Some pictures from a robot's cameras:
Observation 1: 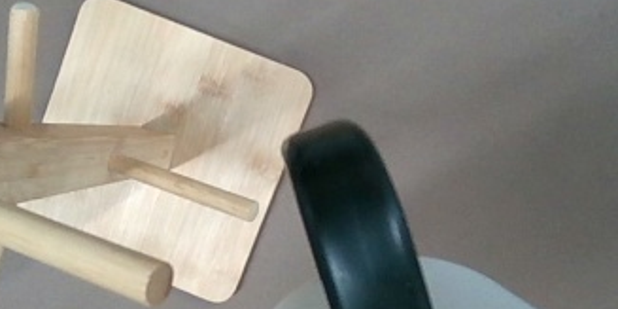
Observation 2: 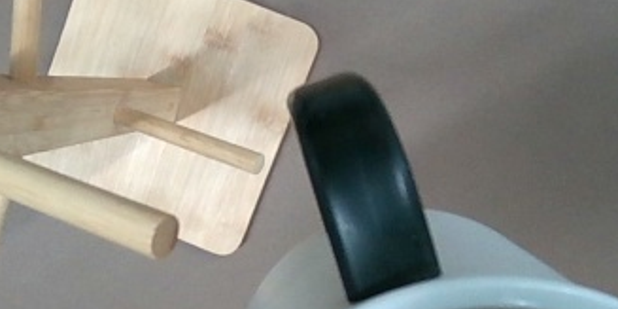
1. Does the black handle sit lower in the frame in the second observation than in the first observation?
No.
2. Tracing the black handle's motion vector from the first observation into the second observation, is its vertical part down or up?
Up.
